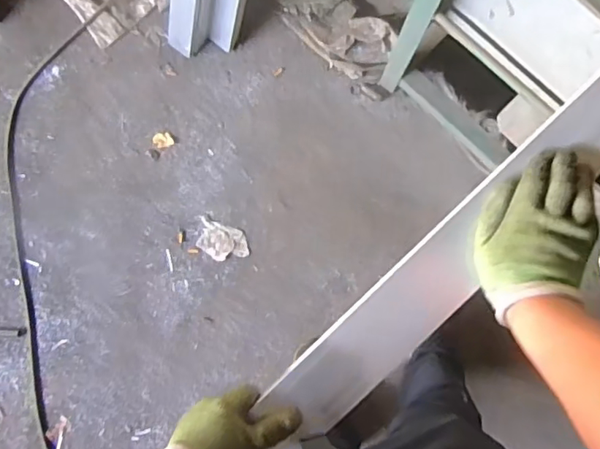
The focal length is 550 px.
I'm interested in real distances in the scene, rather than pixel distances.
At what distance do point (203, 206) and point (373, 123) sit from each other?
47.6 centimetres

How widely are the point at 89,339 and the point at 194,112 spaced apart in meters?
0.634

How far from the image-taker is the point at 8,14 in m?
1.332

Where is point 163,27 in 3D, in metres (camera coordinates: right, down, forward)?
(-0.361, -0.520, 1.371)

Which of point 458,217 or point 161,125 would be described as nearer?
point 458,217

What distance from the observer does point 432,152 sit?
4.480 ft

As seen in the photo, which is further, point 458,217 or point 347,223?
point 347,223

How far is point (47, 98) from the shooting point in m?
1.356

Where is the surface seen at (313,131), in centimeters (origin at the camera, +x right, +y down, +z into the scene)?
(3.3, -24.0, 137.4)

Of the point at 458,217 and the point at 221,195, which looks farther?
the point at 221,195

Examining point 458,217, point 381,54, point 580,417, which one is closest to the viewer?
point 580,417

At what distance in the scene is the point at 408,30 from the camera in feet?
3.424

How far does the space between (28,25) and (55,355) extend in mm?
857

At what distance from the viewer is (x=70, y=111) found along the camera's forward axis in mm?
1362

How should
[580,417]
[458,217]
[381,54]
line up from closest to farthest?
[580,417] → [458,217] → [381,54]

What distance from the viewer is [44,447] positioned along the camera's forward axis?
1362mm

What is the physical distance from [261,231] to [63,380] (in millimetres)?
617

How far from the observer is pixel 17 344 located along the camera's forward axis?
1.361 metres

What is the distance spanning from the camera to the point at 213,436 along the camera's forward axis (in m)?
0.612

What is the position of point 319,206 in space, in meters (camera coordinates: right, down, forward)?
(0.044, -0.047, 1.369)

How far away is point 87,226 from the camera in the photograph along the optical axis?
1.383 metres

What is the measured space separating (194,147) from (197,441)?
902mm

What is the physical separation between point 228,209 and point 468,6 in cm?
73.0
